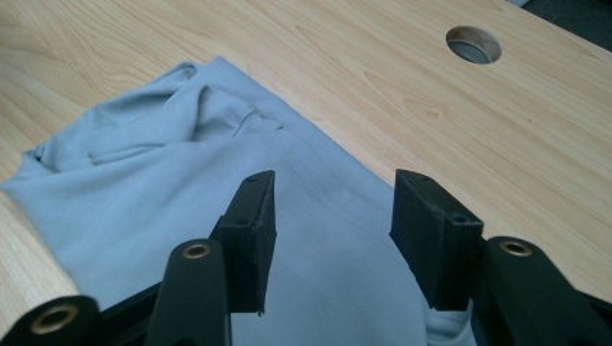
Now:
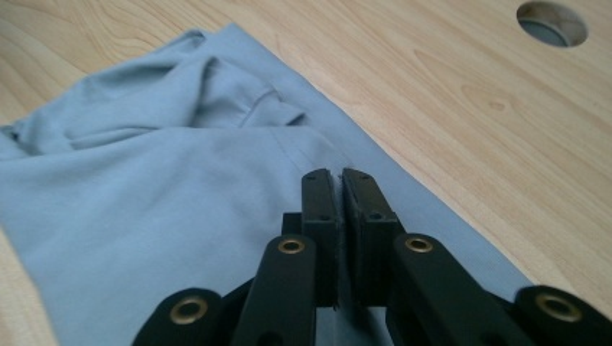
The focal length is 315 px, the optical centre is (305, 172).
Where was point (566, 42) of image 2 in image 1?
[488, 58]
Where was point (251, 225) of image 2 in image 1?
hidden
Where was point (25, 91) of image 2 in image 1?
[29, 125]
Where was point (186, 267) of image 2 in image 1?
hidden
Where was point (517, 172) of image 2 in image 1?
[450, 166]
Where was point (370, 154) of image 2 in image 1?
[331, 161]
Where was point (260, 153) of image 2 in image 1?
[242, 165]
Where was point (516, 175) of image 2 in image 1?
[449, 169]
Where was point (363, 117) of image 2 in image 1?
[324, 130]
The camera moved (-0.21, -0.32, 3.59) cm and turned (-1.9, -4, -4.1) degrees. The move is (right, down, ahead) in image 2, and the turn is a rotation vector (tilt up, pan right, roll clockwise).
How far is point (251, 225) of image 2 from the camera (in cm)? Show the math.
In image 1: hidden, so can't triangulate
Depth ≈ 12.3 cm
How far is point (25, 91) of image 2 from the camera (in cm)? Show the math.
In image 1: (29, 125)
Lens distortion: small
Without the rotation = (29, 125) rotated by (1.9, 4, 4.1) degrees = (68, 99)
Shift in x = 68 − 25 = 43 px
Pixels from centre = 68 − 305 = -237 px
Depth = (focal length × move right − pixels from centre × move ahead) ÷ shift = (315 × (-0.21) − (-237) × 3.59) ÷ 43 = (-66.15 − (-850.83)) ÷ 43 = 784.68 ÷ 43 = 18.2 cm
